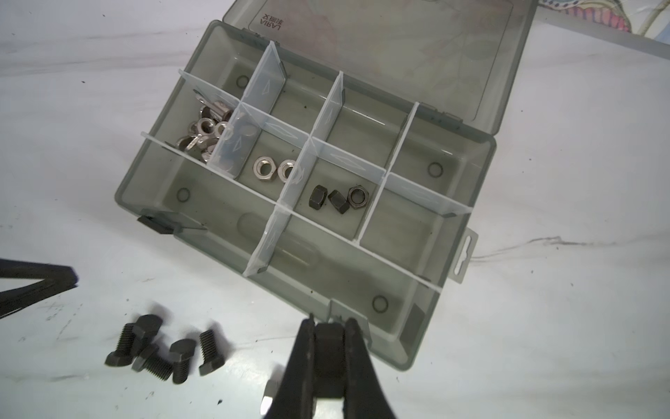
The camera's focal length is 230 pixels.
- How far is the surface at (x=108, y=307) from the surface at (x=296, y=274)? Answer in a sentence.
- In the real scene, the surface at (x=108, y=307) and the surface at (x=296, y=274) are separated by 21.0 centimetres, point to point.
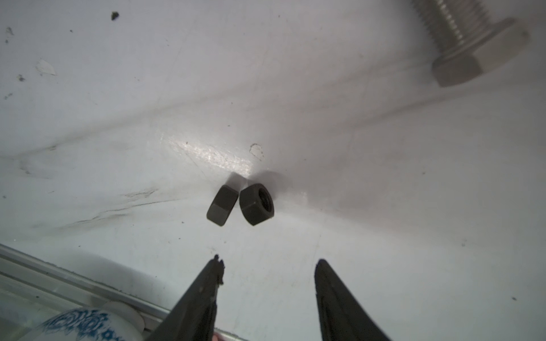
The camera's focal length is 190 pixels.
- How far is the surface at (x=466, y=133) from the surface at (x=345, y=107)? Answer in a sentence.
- In the real scene, the surface at (x=466, y=133) and the surface at (x=345, y=107) are separated by 6.0 centimetres, point to point.
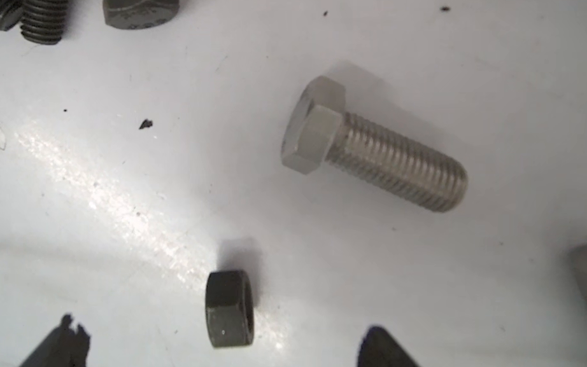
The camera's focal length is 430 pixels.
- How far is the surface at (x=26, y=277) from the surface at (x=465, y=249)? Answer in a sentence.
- In the real scene, the surface at (x=26, y=277) and the surface at (x=465, y=249) are separated by 15.3 centimetres, point to point.
